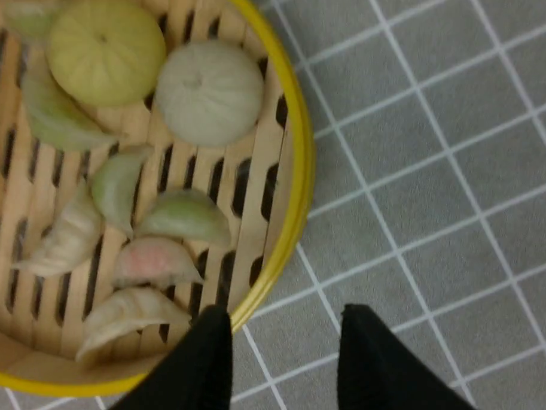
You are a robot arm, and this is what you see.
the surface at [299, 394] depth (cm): 29
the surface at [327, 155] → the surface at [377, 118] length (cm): 3
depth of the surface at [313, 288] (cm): 28
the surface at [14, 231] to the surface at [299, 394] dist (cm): 17
